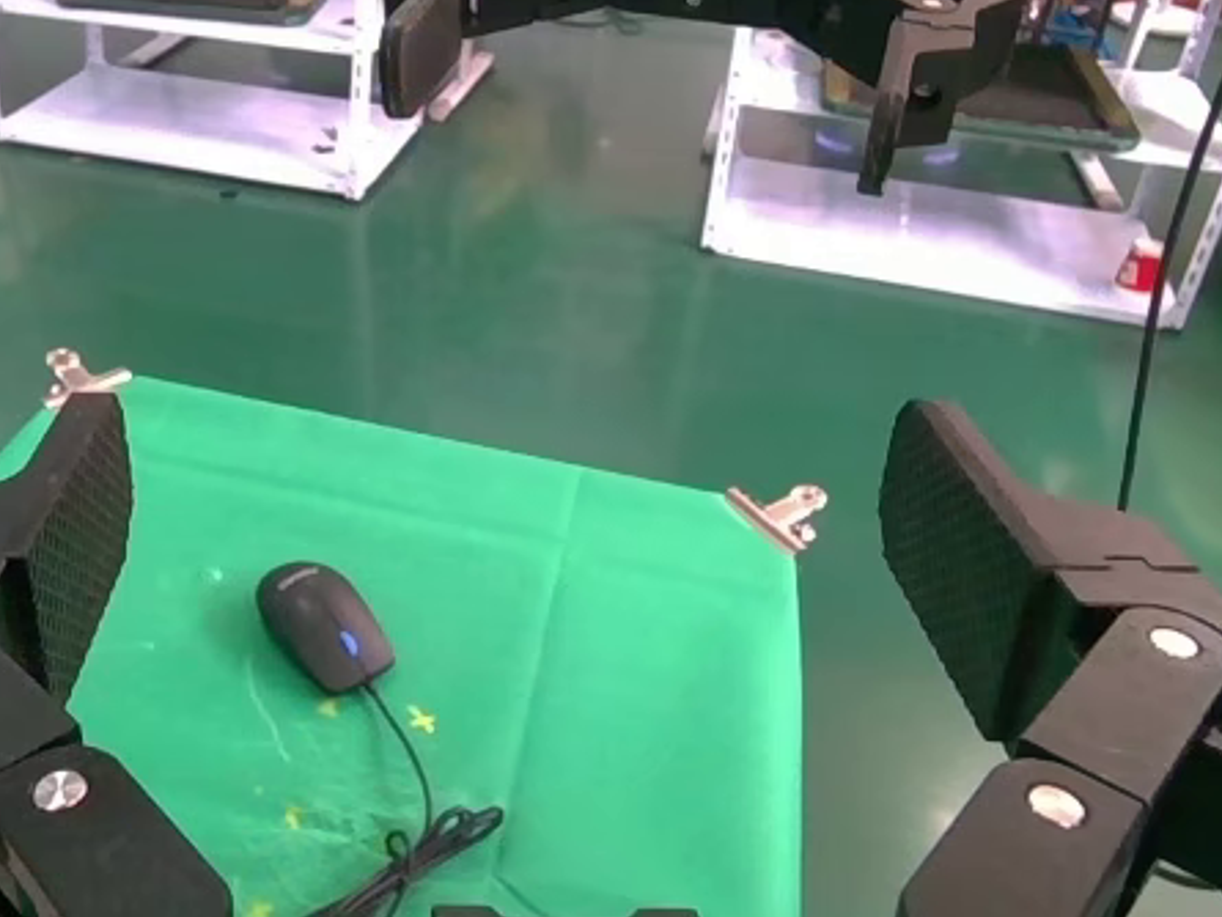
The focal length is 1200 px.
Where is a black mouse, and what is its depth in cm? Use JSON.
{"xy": [330, 635], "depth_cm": 71.4}
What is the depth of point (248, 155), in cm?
258.5
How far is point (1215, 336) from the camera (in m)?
2.181
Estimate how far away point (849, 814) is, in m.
1.282
